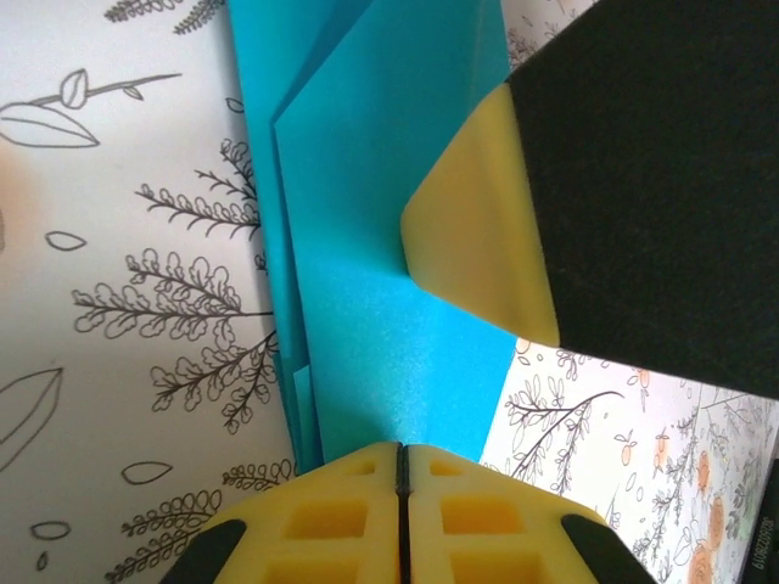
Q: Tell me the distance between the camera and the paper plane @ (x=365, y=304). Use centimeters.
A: About 10.1cm
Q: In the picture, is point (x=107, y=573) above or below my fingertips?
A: Below
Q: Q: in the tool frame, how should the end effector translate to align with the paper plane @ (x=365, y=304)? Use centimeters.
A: Left: 0.8cm / up: 2.5cm
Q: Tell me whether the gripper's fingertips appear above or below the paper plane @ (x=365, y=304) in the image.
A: Below
